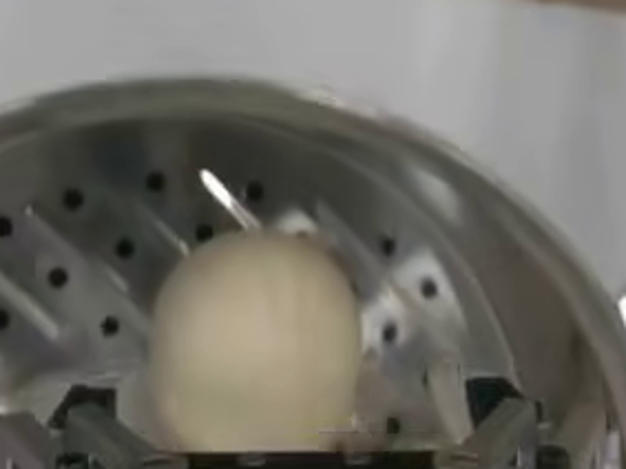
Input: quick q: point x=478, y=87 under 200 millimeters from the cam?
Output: No.
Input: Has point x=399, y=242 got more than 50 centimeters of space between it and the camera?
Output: No.
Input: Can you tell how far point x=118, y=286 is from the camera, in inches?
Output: 9.7 inches.
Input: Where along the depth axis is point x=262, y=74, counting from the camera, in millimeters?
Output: 407 millimeters.
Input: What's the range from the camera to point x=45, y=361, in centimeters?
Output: 24.2 centimeters.
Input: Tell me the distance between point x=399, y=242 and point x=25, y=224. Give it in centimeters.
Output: 13.4 centimeters.
